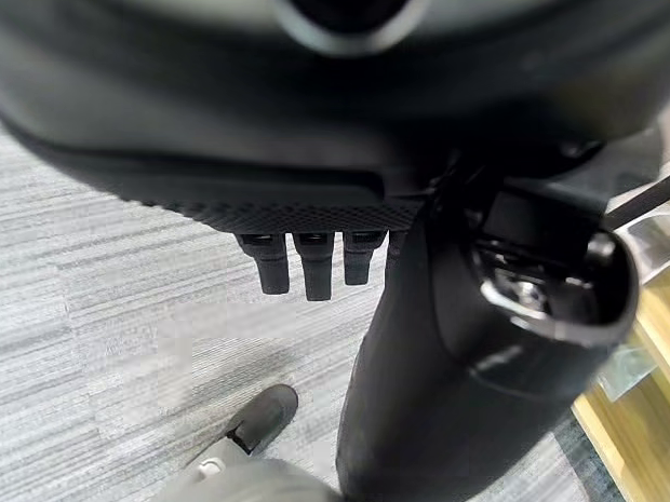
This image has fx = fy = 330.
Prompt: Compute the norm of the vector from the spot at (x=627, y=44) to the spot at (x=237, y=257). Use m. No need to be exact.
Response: 0.59 m

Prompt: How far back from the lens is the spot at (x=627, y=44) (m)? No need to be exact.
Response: 0.05 m

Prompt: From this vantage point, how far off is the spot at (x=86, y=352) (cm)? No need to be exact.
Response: 51 cm

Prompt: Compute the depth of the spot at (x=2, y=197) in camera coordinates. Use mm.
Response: 547 mm

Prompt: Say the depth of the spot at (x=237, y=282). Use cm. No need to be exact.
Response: 58 cm

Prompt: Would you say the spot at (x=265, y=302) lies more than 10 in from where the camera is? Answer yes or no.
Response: yes

